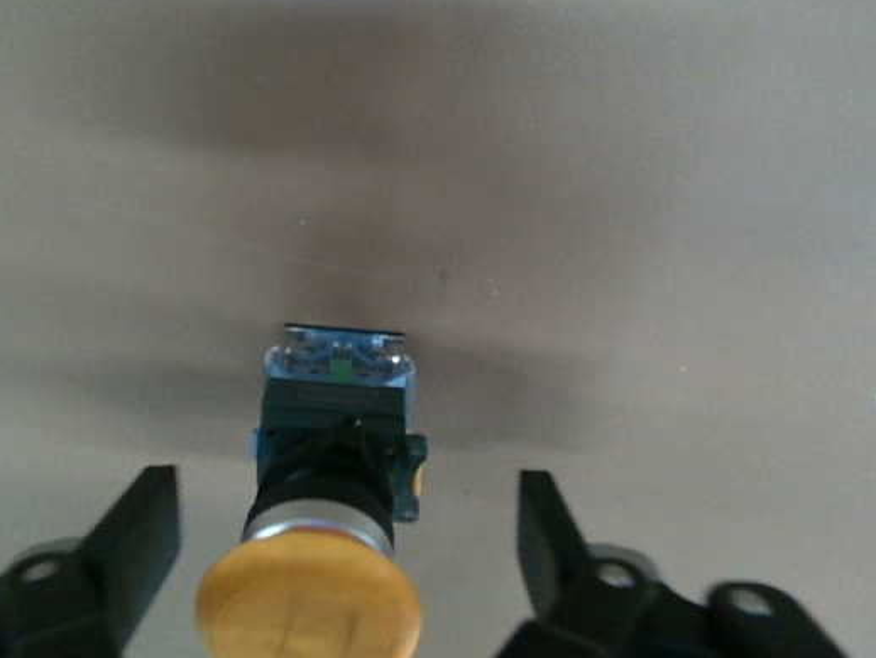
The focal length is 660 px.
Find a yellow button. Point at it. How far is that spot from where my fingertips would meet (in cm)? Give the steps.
Where the fingertips would meet: at (353, 493), depth ≈ 16.4 cm
Yellow button: at (303, 591), depth ≈ 10.4 cm
Forward = object depth - fingertip depth = 10.4 - 16.4 = -6.0 cm
Right of the fingertips ≈ -0.4 cm
Down from the fingertips ≈ -0.6 cm
Straight-line distance = √(forward² + right² + down²) = √((-6.0)² + (-0.4)² + (-0.6)²) = 6.0 cm
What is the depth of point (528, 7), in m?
0.142
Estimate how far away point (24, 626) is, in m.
0.096
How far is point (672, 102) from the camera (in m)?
0.151
